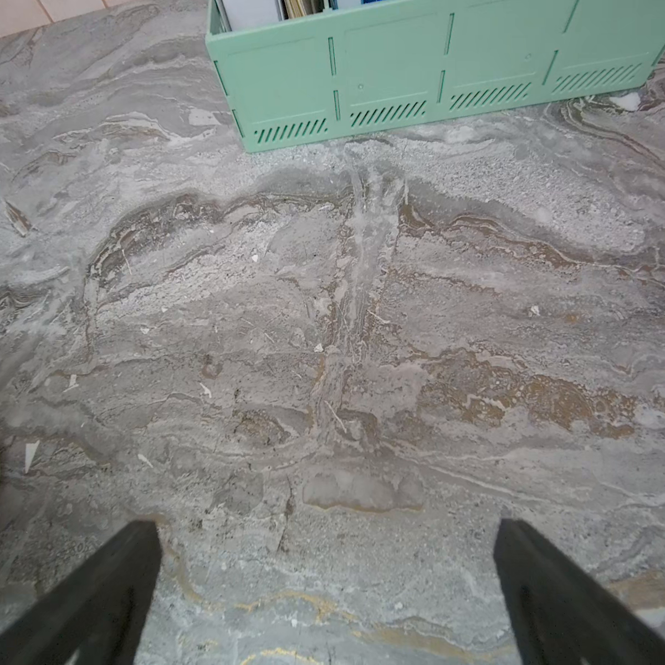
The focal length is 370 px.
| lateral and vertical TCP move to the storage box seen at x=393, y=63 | 1.7 in to the right, 5.0 in up |
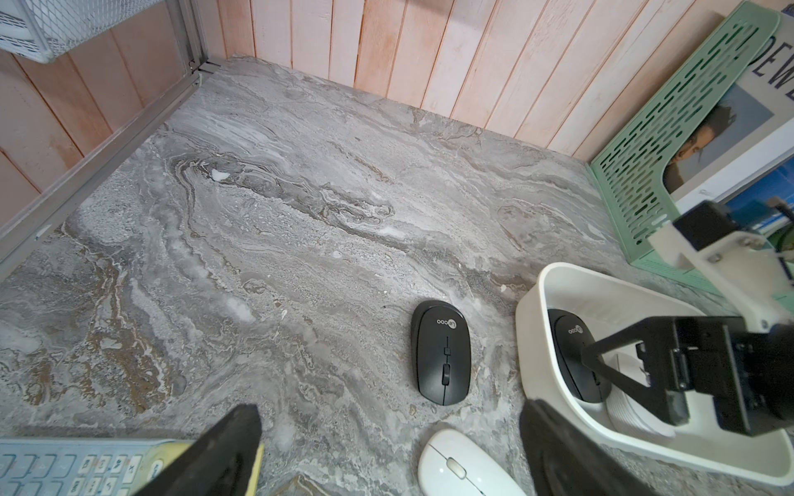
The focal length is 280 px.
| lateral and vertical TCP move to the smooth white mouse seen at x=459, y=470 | 2.2 in to the right, 6.1 in down |
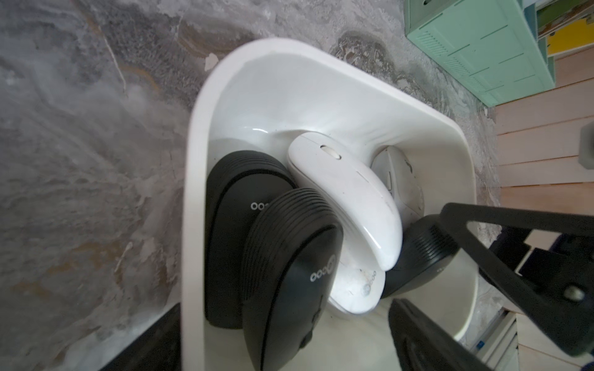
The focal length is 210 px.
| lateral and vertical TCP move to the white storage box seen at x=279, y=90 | 0.3 in to the left, 3.2 in up |
